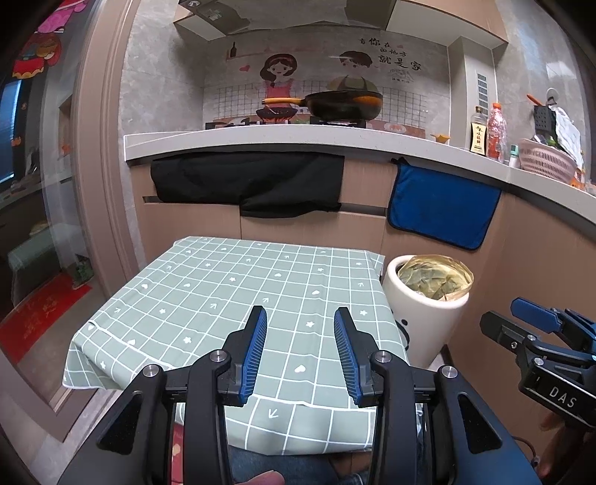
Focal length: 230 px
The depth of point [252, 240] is 726 millimetres.
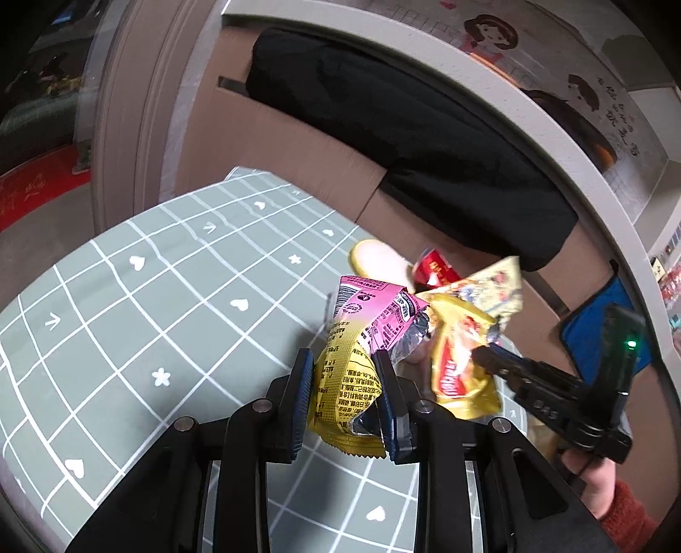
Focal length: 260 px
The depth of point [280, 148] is 437 millimetres.
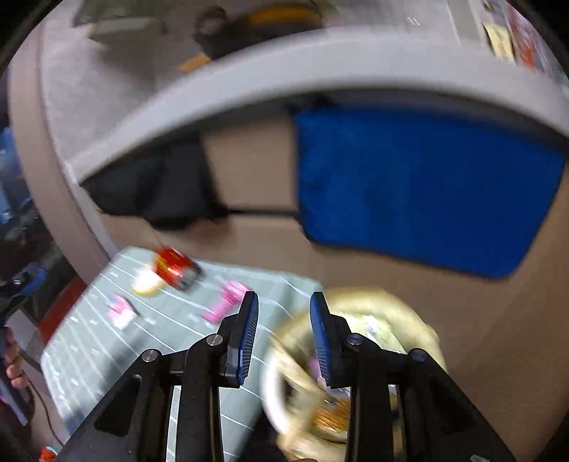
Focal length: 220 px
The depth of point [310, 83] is 174 millimetres.
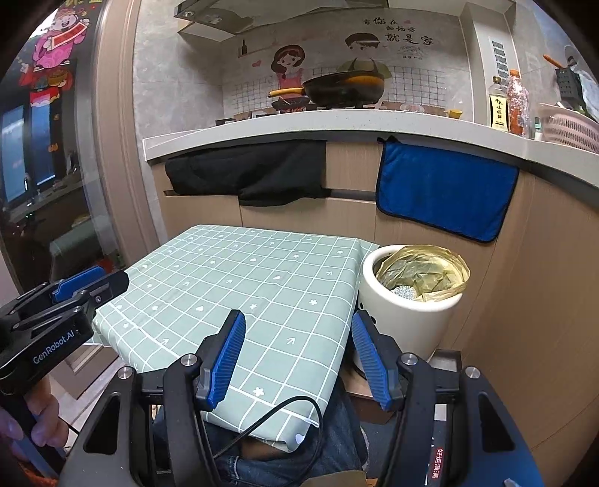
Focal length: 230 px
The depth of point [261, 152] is 610 millimetres.
